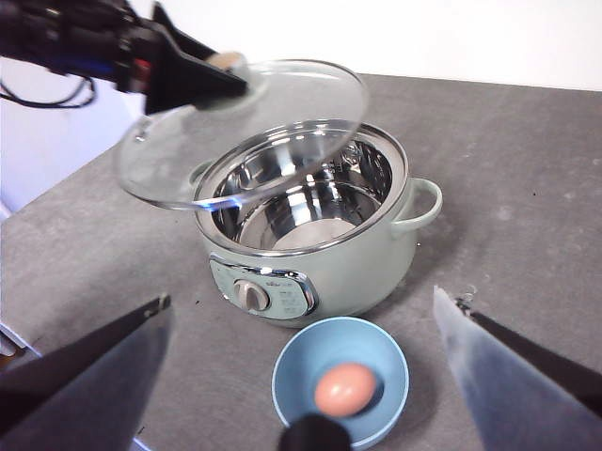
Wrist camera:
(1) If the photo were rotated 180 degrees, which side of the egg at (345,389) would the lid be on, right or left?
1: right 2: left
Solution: 1
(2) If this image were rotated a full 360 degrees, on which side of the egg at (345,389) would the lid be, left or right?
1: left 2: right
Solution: 1
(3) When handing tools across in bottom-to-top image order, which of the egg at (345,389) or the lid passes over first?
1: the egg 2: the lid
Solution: 1
